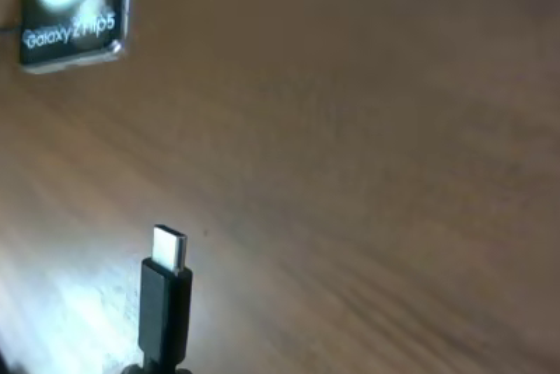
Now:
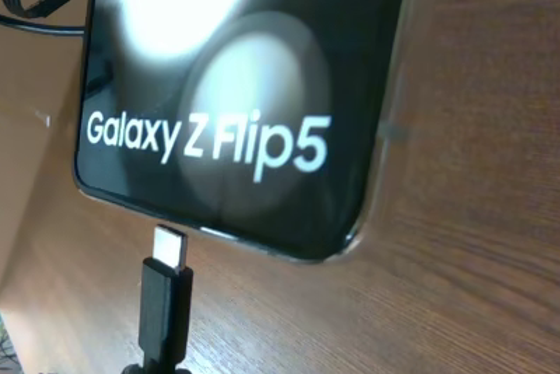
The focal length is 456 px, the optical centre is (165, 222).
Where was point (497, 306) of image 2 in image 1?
[375, 321]
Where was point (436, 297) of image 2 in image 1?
[333, 308]
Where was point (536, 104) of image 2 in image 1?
[429, 169]
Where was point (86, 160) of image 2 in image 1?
moved
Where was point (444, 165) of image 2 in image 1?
[355, 202]
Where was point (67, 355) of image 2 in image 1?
out of view
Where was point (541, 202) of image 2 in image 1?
[417, 249]
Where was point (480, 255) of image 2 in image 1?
[370, 281]
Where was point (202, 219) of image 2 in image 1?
moved
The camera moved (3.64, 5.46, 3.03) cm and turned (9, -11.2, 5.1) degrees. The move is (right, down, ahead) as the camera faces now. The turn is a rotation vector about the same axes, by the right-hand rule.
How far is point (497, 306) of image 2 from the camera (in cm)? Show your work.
In image 1: (375, 321)
Lens distortion: small
Without the rotation = (375, 321) rotated by (-9, 11.2, -5.1) degrees = (523, 390)
Parallax in y = 390 - 306 = 84 px
Pixels from centre = 390 - 222 = 168 px
Depth = (focal length * move down - pixels from centre * move ahead) / parallax = (456 * 5.46 - 168 * 3.03) / 84 = (2489.76 - 509.04) / 84 = 1980.72 / 84 = 23.6 cm
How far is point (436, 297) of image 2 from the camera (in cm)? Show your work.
In image 1: (333, 308)
Lens distortion: small
Without the rotation = (333, 308) rotated by (-9, 11.2, -5.1) degrees = (466, 376)
Parallax in y = 376 - 297 = 79 px
Pixels from centre = 376 - 222 = 154 px
Depth = (focal length * move down - pixels from centre * move ahead) / parallax = (456 * 5.46 - 154 * 3.03) / 79 = (2489.76 - 466.62) / 79 = 2023.14 / 79 = 25.6 cm
